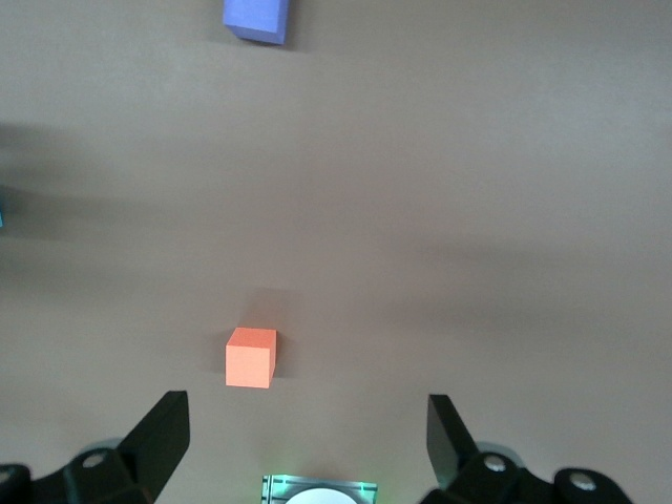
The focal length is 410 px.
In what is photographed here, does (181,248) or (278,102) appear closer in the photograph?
(278,102)

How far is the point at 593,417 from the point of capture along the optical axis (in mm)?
650

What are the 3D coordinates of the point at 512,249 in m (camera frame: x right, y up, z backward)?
(0.247, 0.006, -0.573)

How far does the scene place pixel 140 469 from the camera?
0.376 ft

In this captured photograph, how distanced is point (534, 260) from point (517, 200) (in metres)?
0.10

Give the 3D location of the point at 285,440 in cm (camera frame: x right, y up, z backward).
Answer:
(-8.8, -30.6, -66.3)

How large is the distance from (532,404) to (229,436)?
49.2 centimetres

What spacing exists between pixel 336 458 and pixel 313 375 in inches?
6.41

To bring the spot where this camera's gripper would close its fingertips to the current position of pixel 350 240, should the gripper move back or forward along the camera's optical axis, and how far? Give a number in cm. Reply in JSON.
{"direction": "forward", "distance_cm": 40.6}

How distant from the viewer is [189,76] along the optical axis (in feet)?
1.67

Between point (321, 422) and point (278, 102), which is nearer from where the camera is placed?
point (278, 102)

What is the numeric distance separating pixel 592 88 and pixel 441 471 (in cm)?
56.0

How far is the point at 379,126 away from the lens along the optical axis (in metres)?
0.53

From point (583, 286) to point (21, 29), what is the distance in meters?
0.82

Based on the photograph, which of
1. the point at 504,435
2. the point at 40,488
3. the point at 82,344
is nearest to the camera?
the point at 40,488

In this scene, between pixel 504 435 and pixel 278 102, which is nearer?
pixel 278 102

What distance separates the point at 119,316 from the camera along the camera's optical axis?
23.65 inches

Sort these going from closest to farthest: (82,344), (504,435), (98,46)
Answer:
(98,46)
(82,344)
(504,435)

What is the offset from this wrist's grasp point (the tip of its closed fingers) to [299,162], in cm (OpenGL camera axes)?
(-4.1, 18.1, -37.6)

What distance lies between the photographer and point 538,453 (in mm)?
670

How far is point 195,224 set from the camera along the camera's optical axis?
1.846 ft

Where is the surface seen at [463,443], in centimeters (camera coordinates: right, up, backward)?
(3.6, -5.4, -11.5)

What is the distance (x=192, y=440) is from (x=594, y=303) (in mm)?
665

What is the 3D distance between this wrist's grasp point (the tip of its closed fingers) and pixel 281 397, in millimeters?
511

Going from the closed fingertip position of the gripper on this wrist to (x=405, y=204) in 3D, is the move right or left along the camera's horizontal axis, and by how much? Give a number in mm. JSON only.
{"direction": "right", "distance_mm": 102}

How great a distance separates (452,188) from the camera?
549 millimetres

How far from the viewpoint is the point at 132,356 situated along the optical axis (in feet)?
2.03
